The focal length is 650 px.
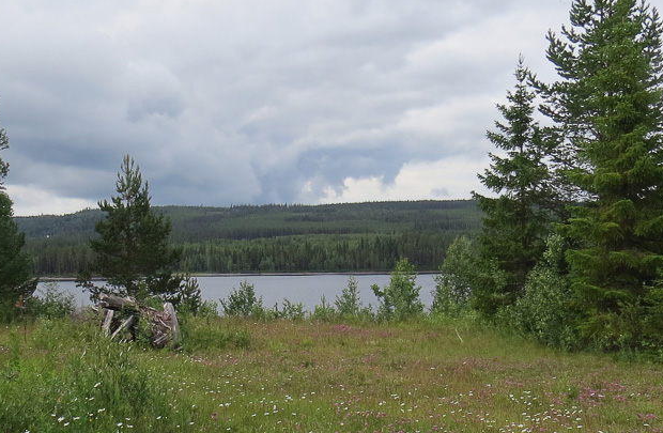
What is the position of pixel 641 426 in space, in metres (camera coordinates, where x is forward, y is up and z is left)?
(9.71, -3.13, -4.53)

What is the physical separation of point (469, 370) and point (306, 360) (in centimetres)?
405

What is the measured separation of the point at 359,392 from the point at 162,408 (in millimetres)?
4352

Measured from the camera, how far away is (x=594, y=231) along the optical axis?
697 inches

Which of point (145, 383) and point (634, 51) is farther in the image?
point (634, 51)

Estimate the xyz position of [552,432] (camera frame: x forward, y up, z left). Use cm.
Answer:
(913, -306, -307)

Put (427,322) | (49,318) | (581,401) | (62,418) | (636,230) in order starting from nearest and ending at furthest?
(62,418) → (581,401) → (636,230) → (49,318) → (427,322)

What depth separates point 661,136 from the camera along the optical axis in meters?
17.6

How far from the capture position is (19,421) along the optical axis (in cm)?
694

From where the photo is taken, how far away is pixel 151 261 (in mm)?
30207

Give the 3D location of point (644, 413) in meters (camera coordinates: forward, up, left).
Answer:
(10.54, -3.19, -4.96)

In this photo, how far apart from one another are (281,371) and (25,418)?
778cm

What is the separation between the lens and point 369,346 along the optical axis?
2031cm

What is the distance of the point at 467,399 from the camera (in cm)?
1149

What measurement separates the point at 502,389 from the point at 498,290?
13375 mm

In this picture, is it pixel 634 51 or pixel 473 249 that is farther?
pixel 473 249

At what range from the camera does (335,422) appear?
930cm

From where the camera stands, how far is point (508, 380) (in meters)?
13.9

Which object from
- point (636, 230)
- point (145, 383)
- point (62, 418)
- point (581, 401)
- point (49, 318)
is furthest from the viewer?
point (49, 318)

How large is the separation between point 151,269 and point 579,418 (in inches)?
934

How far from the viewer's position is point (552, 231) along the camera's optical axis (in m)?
24.5

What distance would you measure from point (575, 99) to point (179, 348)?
56.9 feet
